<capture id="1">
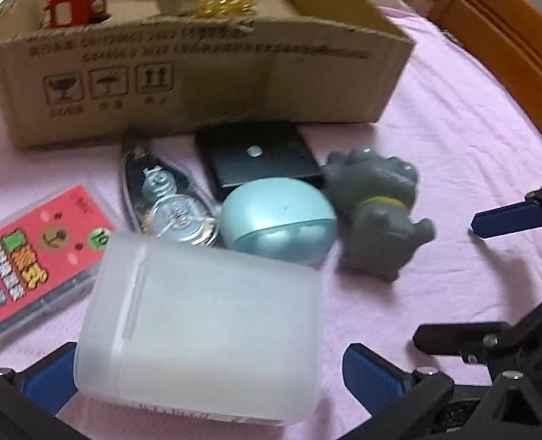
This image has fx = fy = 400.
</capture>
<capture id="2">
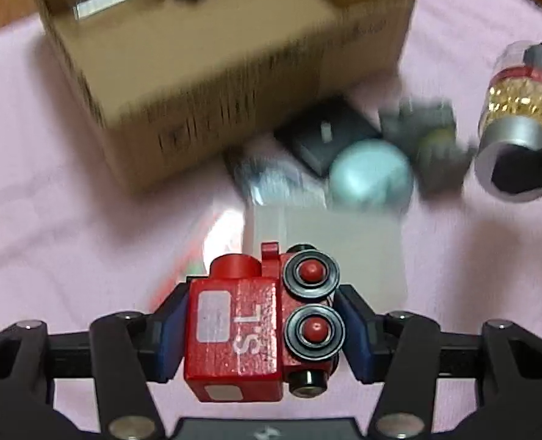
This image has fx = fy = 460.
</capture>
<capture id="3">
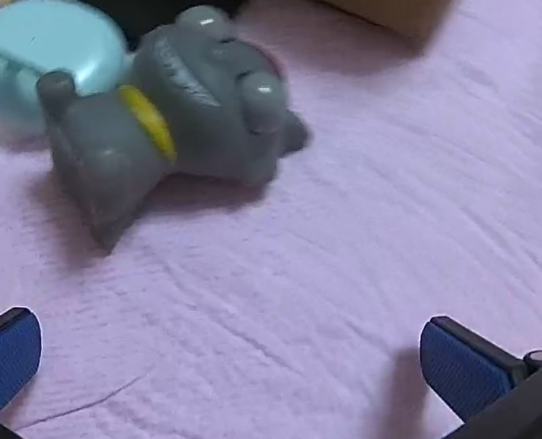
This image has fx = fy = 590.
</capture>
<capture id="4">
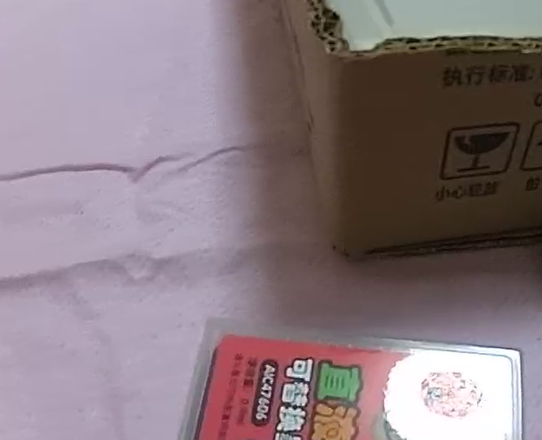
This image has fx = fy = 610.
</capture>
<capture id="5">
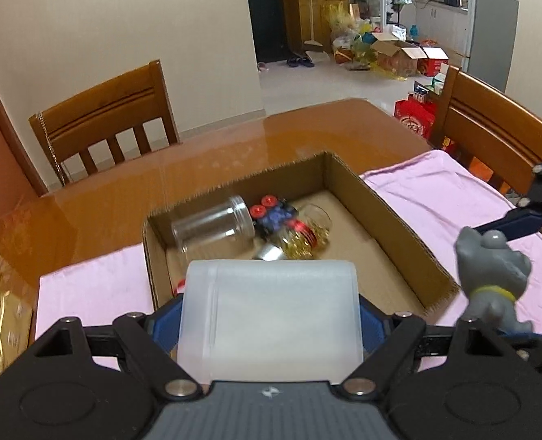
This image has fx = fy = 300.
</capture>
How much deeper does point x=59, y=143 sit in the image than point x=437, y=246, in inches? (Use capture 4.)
1.9

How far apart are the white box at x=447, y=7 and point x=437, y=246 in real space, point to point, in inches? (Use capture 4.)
3.0

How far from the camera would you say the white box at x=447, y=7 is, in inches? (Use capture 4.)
7.0

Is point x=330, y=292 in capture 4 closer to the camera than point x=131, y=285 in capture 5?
yes

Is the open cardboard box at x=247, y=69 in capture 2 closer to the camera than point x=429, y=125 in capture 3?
no

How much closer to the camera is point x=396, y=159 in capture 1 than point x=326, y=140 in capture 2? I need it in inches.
4.3

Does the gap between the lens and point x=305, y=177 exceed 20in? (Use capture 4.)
no

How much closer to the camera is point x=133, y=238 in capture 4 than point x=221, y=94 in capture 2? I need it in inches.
2.6

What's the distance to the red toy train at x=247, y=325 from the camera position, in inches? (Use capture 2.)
5.1

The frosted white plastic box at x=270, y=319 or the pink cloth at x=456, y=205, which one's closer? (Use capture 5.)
frosted white plastic box

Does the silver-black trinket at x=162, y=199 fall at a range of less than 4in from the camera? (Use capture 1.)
no

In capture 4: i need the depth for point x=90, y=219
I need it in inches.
8.0

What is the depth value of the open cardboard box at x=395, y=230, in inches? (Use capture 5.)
11.7

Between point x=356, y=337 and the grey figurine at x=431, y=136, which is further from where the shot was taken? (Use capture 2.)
grey figurine at x=431, y=136

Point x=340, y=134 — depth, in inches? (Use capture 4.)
5.7

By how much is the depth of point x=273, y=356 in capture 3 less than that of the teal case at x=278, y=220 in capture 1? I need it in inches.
1.1

